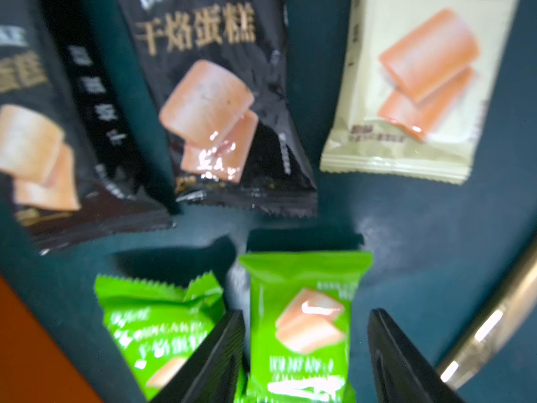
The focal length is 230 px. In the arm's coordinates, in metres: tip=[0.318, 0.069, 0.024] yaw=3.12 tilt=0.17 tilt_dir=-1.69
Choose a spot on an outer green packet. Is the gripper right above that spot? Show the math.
Outer green packet: at (303, 324)
Where the gripper would land: (309, 329)
Error right in the picture: about -0.002 m
Error up in the picture: about 0.002 m
Picture right, in the arm's axes = (cos(yaw), sin(yaw)) = (cos(3.12), sin(3.12)) = (-1.000, 0.022)
Picture up, in the arm's axes = (-sin(yaw), cos(yaw)) = (-0.022, -1.000)
Move = error right * picture right + error up * picture up = -0.002 * (-1.000, 0.022) + 0.002 * (-0.022, -1.000) = (0.002, -0.002) m
New position = tip + move = (0.318, 0.069) + (0.002, -0.002) = (0.320, 0.067) m
Distance to move = sqrt(0.002^2 + (-0.002)^2) = 0.003 m
Lined up (within 0.02 m)? 0.003 < 0.02, so yes
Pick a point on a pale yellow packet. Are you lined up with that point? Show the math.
Pale yellow packet: at (422, 90)
Where the gripper would land: (309, 329)
Error right in the picture: about 0.033 m
Error up in the picture: about 0.086 m
Picture right, in the arm's axes = (cos(yaw), sin(yaw)) = (cos(3.12), sin(3.12)) = (-1.000, 0.022)
Picture up, in the arm's axes = (-sin(yaw), cos(yaw)) = (-0.022, -1.000)
Move = error right * picture right + error up * picture up = 0.033 * (-1.000, 0.022) + 0.086 * (-0.022, -1.000) = (-0.035, -0.085) m
New position = tip + move = (0.318, 0.069) + (-0.035, -0.085) = (0.283, -0.016) m
Distance to move = sqrt((-0.035)^2 + (-0.085)^2) = 0.092 m
Lined up (within 0.02 m)? 0.092 >= 0.02, so no
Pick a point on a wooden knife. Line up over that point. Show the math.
Wooden knife: at (529, 279)
Where the gripper would land: (309, 329)
Error right in the picture: about 0.102 m
Error up in the picture: about 0.013 m
Picture right, in the arm's axes = (cos(yaw), sin(yaw)) = (cos(3.12), sin(3.12)) = (-1.000, 0.022)
Picture up, in the arm's axes = (-sin(yaw), cos(yaw)) = (-0.022, -1.000)
Move = error right * picture right + error up * picture up = 0.102 * (-1.000, 0.022) + 0.013 * (-0.022, -1.000) = (-0.102, -0.011) m
New position = tip + move = (0.318, 0.069) + (-0.102, -0.011) = (0.216, 0.058) m
Distance to move = sqrt((-0.102)^2 + (-0.011)^2) = 0.103 m
Lined up to begin with (within 0.02 m)? 0.103 >= 0.02, so no
